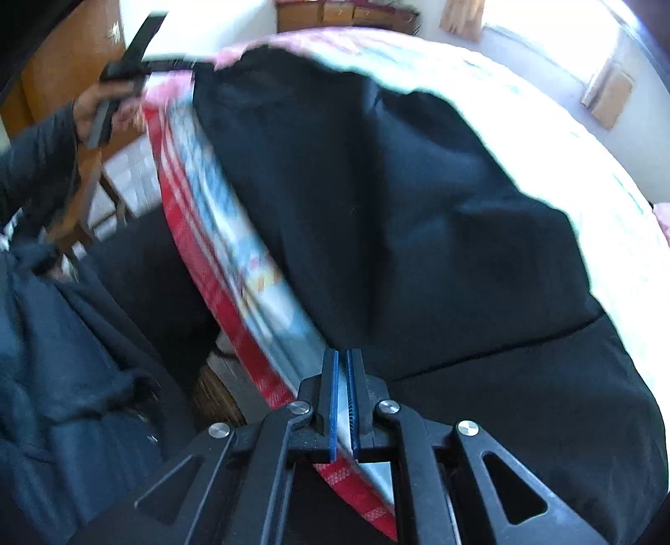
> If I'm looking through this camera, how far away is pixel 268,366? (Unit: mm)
approx. 164 millimeters
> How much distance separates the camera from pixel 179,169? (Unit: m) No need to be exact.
approx. 0.22 meters
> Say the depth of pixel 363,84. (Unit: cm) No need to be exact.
approx. 21 centimeters
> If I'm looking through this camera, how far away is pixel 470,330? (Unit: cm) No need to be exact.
approx. 13 centimeters
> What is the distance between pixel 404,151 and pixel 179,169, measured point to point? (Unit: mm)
approx. 234 millimeters
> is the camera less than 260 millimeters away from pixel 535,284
yes
